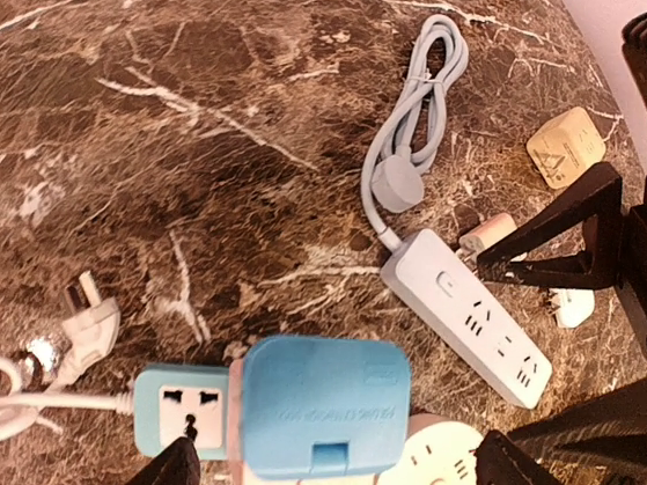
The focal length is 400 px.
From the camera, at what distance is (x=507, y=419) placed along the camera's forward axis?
29.1cm

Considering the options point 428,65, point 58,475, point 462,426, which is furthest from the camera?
point 428,65

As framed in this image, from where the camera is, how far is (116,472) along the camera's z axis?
7.56 inches

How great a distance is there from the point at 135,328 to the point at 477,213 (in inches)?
10.63

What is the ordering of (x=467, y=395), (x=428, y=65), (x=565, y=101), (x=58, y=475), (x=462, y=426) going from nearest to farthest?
(x=58, y=475) < (x=462, y=426) < (x=467, y=395) < (x=428, y=65) < (x=565, y=101)

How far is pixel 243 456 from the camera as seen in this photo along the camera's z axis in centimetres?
12.3

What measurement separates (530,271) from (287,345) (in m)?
0.119

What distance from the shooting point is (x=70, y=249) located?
208 mm

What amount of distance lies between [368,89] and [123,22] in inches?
7.86

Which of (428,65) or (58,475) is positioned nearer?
(58,475)

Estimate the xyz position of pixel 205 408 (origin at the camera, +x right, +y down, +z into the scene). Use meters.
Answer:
(-0.063, 0.087, 0.192)

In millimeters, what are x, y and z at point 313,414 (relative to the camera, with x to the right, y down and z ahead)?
(-4, 61, 133)

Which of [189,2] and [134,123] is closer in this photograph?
[134,123]

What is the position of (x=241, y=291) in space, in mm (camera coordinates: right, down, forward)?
(-51, 30, 240)

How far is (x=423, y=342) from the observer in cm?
27.5

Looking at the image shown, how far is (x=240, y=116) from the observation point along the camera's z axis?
0.259 m

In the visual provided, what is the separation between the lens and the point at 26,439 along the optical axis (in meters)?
0.175

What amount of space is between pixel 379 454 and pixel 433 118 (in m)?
0.235

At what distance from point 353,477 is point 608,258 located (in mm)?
158

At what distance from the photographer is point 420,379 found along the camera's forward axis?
0.886ft

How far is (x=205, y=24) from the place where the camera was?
0.262 meters

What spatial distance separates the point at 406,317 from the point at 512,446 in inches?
7.83
